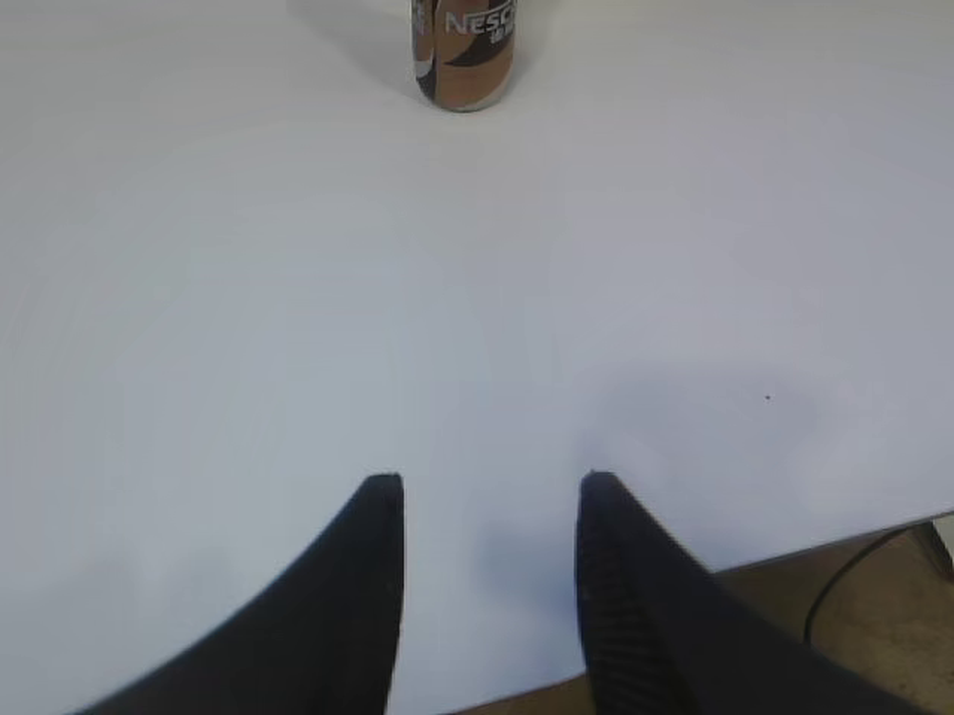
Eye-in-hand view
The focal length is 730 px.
1. Which way, up or down in its own camera frame, should the end effector shift to point directly at the Nescafe coffee bottle @ (462,36)? Answer in a sentence.
In image space, the end effector points at the Nescafe coffee bottle @ (462,36) after moving up.
2. Sideways adjustment for the Nescafe coffee bottle @ (462,36)? Answer in a sentence.
The lateral offset of the Nescafe coffee bottle @ (462,36) from the gripper fingertips is 1.2 cm left.
3. At what distance from the camera does the Nescafe coffee bottle @ (462,36) appear? Answer in a sentence.
From the viewpoint of this photo, the Nescafe coffee bottle @ (462,36) is 40.4 cm away.
